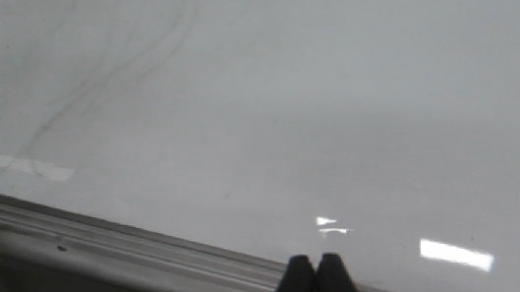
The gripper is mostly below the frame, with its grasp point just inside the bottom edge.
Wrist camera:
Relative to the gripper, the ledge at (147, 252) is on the left.
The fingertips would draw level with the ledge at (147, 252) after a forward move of 4.9 cm.
